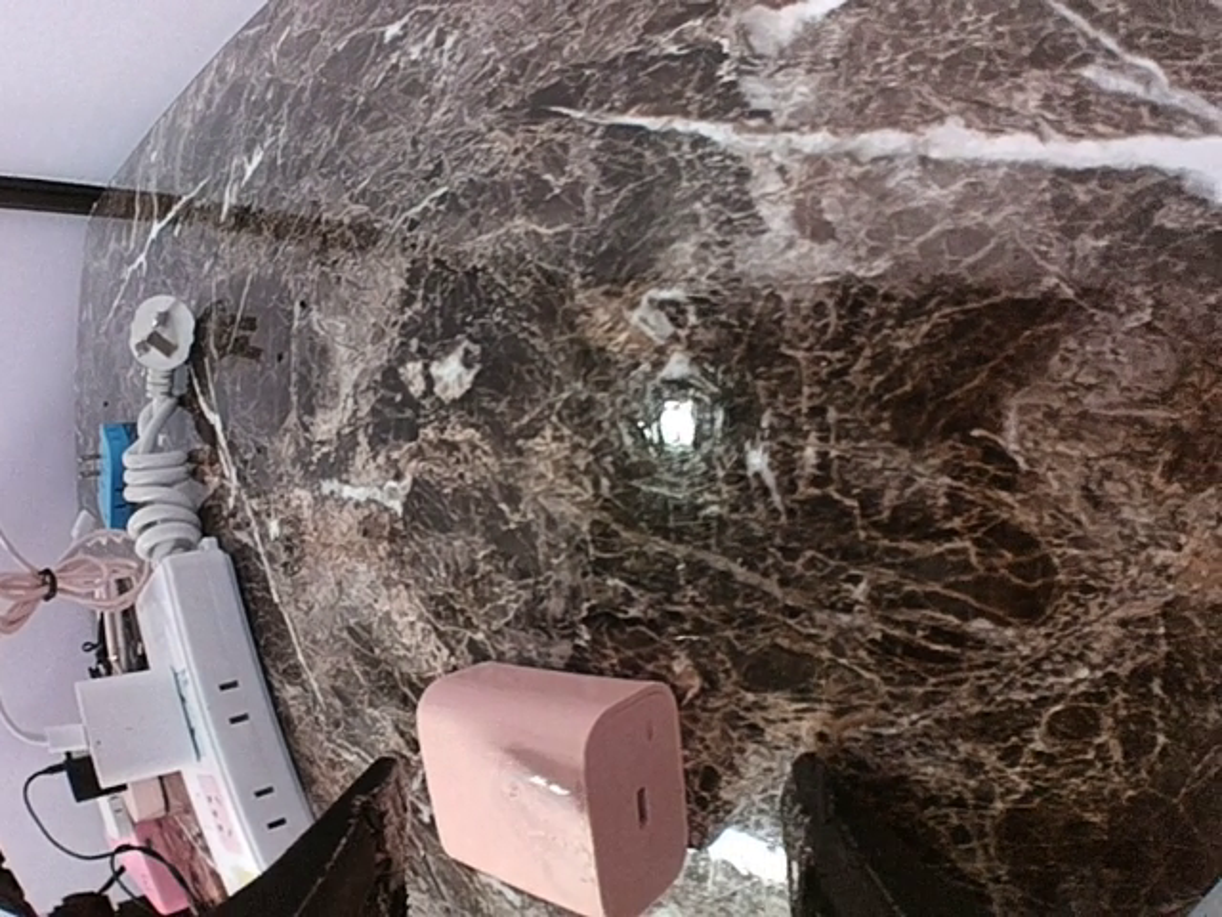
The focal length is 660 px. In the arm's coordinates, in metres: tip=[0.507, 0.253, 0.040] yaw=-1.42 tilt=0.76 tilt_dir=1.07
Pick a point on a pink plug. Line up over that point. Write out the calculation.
Pink plug: at (556, 784)
Where the gripper would land: (596, 792)
Error right in the picture: about -0.004 m
Error up in the picture: about 0.003 m
Picture right, in the arm's axes = (cos(yaw), sin(yaw)) = (cos(-1.42), sin(-1.42)) = (0.150, -0.989)
Picture up, in the arm's axes = (-sin(yaw), cos(yaw)) = (0.989, 0.150)
Move = error right * picture right + error up * picture up = -0.004 * (0.150, -0.989) + 0.003 * (0.989, 0.150) = (0.002, 0.004) m
Target = tip + move = (0.507, 0.253) + (0.002, 0.004) = (0.509, 0.257) m
Length of the move = sqrt(0.002^2 + 0.004^2) = 0.004 m
Lined up before moving (within 0.02 m)? 0.004 < 0.02, so yes
